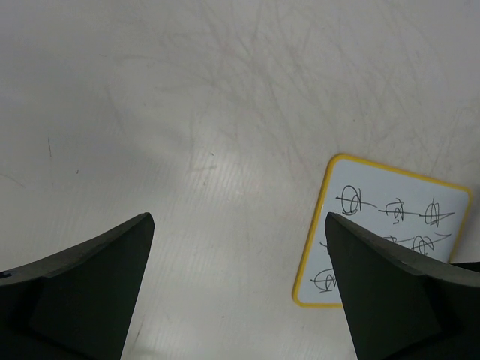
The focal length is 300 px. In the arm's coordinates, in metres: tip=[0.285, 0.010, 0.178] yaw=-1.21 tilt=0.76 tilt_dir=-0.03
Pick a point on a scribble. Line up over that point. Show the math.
Scribble: pixel (324, 280)
Where the gripper would land: (184, 171)
Error right in the picture ~ 0.186 m
Error up in the picture ~ -0.161 m
Picture right, in the arm's axes = (cos(yaw), sin(yaw)) = (cos(-1.21), sin(-1.21)) = (0.353, -0.936)
Picture up, in the arm's axes = (-sin(yaw), cos(yaw)) = (0.936, 0.353)
Move = error right * picture right + error up * picture up = 0.186 * (0.353, -0.936) + (-0.161) * (0.936, 0.353) = (-0.085, -0.231) m
New position = tip + move = (0.285, 0.010) + (-0.085, -0.231) = (0.200, -0.221) m
Distance to move = sqrt((-0.085)**2 + (-0.231)**2) = 0.246 m
Lined up to begin with (within 0.02 m)? 0.246 >= 0.02, so no
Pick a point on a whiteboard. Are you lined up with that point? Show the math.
Whiteboard: pixel (417, 211)
Where the gripper would land: (184, 171)
Error right in the picture ~ 0.349 m
Error up in the picture ~ -0.079 m
Picture right, in the arm's axes = (cos(yaw), sin(yaw)) = (cos(-1.21), sin(-1.21)) = (0.353, -0.936)
Picture up, in the arm's axes = (-sin(yaw), cos(yaw)) = (0.936, 0.353)
Move = error right * picture right + error up * picture up = 0.349 * (0.353, -0.936) + (-0.079) * (0.936, 0.353) = (0.049, -0.355) m
New position = tip + move = (0.285, 0.010) + (0.049, -0.355) = (0.334, -0.345) m
Distance to move = sqrt(0.049**2 + (-0.355)**2) = 0.358 m
Lined up (within 0.02 m)? 0.358 >= 0.02, so no
